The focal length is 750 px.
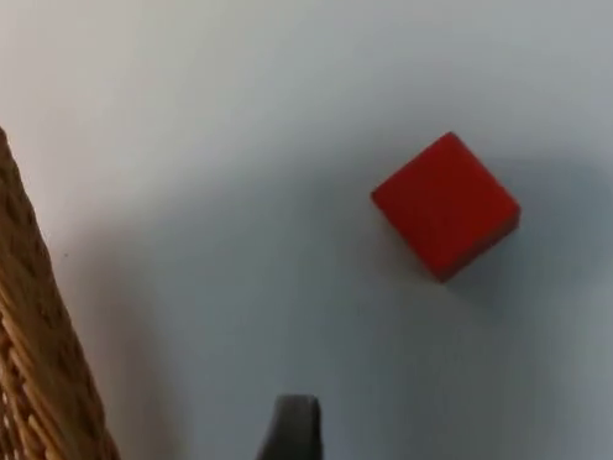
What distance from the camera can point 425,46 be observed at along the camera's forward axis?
416 mm

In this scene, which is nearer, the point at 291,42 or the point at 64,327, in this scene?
the point at 64,327

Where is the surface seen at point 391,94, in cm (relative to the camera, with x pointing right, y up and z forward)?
(4.6, 7.4, 41.6)

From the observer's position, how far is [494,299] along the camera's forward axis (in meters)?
0.381

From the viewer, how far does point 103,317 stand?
0.435 m

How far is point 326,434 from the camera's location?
1.277 ft

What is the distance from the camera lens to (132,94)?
1.502ft

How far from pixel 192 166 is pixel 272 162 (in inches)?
1.94

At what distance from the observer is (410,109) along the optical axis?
41.1cm

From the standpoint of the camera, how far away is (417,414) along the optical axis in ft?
1.246

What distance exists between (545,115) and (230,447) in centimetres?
23.8

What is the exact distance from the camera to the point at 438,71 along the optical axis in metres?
0.412

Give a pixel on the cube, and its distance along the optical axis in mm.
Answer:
(446, 203), 345 mm

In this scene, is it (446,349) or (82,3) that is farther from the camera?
(82,3)

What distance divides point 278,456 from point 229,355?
321 millimetres

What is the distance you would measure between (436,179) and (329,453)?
15.1 centimetres

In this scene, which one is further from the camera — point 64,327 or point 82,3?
point 82,3

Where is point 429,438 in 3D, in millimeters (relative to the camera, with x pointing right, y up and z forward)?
(61, -104, 376)
